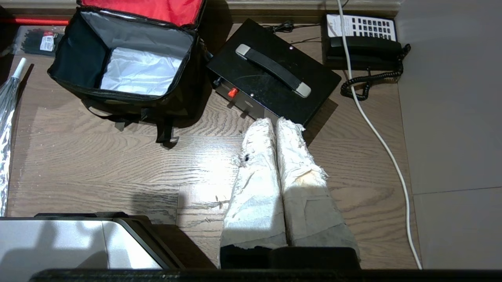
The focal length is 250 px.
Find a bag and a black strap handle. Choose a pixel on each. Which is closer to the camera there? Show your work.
Bag: pixel (128, 65), depth ≈ 74.9 cm
Black strap handle: pixel (248, 53), depth ≈ 58.7 cm
Comparison: 58.7 < 74.9
Closer to the camera: black strap handle
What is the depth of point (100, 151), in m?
0.692
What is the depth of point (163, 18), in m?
0.613
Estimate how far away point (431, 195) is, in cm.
58.4
